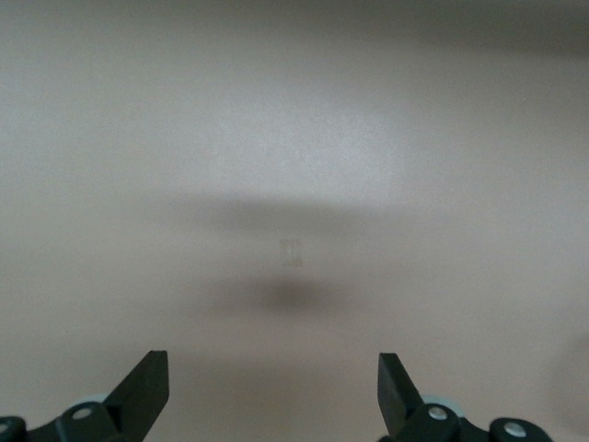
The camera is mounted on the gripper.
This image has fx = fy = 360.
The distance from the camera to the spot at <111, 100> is 13.6 inches.
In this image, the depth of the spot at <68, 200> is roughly 14.2 inches.
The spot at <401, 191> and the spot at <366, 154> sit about 2.0 inches from each other.
